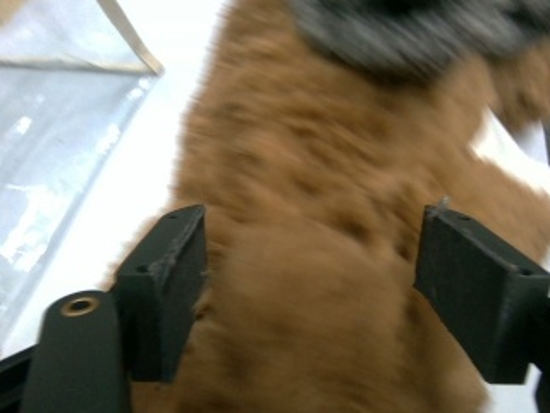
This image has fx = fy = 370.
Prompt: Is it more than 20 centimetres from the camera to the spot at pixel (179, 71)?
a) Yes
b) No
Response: a

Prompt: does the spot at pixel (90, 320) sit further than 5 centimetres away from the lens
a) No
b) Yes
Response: b

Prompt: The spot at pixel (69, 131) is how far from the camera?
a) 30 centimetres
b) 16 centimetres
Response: a

